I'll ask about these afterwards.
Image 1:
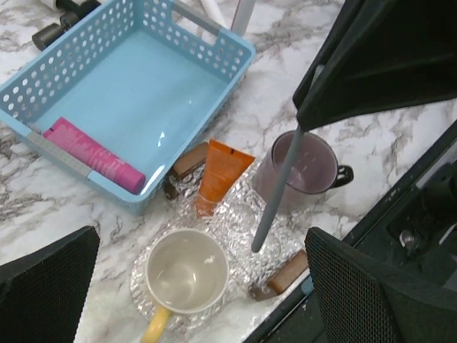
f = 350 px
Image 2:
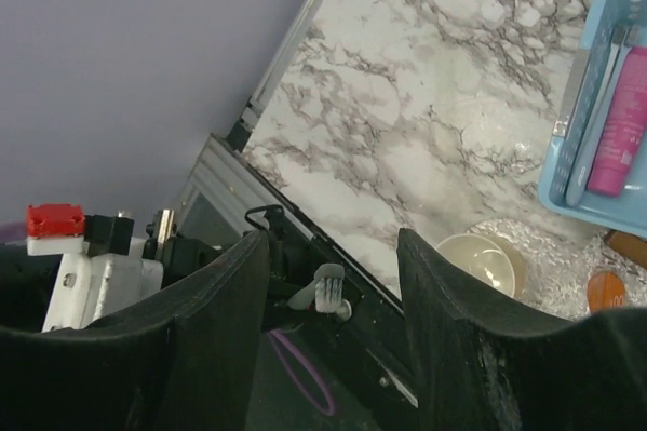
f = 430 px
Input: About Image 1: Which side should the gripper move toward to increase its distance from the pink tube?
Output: right
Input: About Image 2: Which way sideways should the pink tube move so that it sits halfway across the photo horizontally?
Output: left
